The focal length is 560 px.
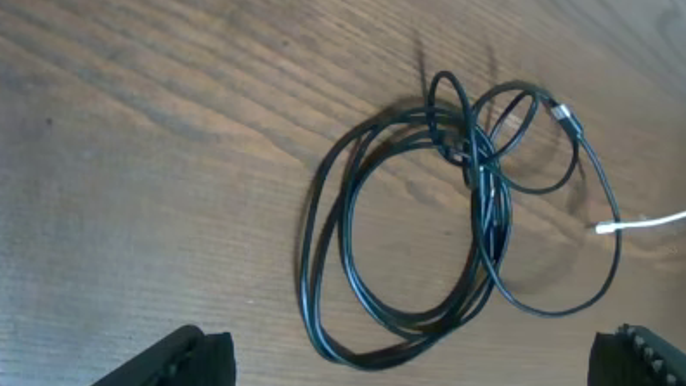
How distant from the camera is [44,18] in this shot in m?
0.28

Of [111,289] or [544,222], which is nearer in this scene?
[111,289]

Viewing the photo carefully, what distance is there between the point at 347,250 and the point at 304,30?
0.14 m

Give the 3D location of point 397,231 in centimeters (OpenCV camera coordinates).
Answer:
(3.9, 2.6, 39.4)

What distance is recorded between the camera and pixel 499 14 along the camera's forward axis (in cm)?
43.6

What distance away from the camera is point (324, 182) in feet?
1.19

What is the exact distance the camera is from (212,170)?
326 mm

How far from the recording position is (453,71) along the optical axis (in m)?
0.41

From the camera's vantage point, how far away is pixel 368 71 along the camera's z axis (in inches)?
14.72

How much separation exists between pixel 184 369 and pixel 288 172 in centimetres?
26.2

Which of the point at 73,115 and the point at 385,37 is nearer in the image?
the point at 73,115

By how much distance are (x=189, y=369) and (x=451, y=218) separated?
13.53 inches

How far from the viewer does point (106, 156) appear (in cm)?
29.7

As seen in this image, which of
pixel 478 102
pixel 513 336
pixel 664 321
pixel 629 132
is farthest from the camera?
pixel 664 321

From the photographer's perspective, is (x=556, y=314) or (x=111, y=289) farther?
(x=556, y=314)

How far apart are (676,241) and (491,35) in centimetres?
35.9

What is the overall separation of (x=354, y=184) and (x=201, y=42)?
127 millimetres

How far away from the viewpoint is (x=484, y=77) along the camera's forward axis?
1.411 ft

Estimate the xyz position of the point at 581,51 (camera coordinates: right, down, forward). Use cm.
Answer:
(22.1, -13.1, 49.2)

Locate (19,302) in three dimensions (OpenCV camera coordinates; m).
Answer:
(-0.148, 0.050, 0.284)

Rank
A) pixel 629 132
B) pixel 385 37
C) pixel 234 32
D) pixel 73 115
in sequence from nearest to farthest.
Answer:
pixel 73 115 < pixel 234 32 < pixel 385 37 < pixel 629 132

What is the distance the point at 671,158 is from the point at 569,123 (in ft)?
0.64

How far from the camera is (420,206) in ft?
1.32
